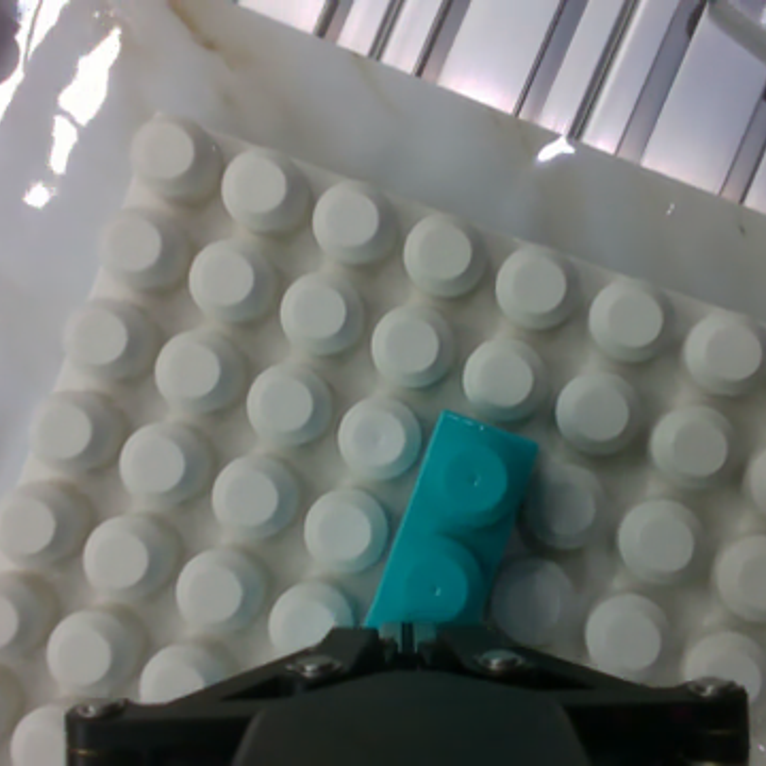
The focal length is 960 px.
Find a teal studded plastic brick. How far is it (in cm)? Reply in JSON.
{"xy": [477, 458], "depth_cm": 27.8}
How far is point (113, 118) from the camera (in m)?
0.36
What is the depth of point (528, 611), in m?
0.31
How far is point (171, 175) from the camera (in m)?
0.32
